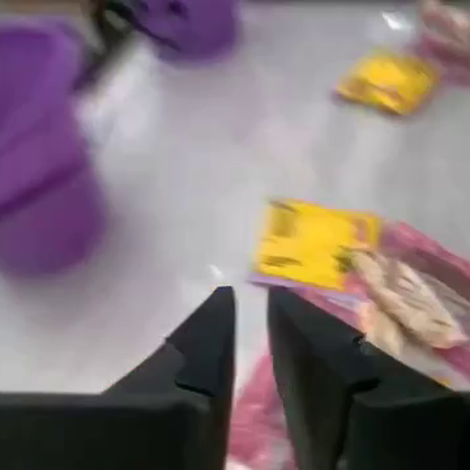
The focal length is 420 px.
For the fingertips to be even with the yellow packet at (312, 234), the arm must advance 18.3 cm.
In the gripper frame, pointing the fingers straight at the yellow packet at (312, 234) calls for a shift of 5.8 cm right and 4.2 cm down.
